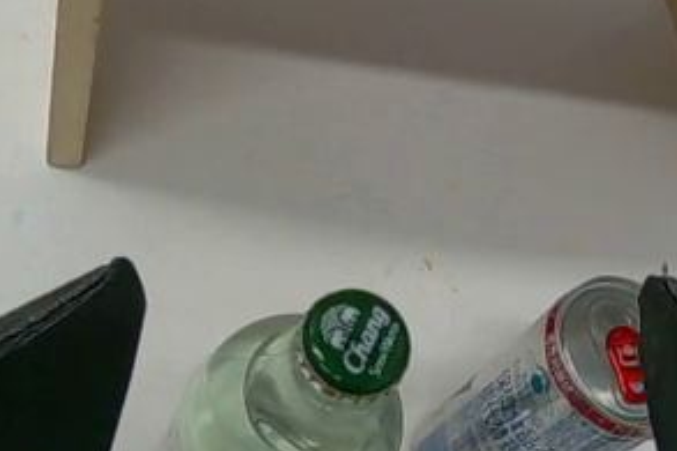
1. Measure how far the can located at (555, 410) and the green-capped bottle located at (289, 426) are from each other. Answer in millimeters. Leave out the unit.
92
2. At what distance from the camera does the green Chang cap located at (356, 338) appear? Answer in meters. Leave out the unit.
0.214
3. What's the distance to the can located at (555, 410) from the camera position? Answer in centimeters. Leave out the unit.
28.4
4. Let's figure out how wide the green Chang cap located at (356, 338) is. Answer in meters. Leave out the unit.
0.025
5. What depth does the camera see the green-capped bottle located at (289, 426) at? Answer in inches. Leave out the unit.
9.1
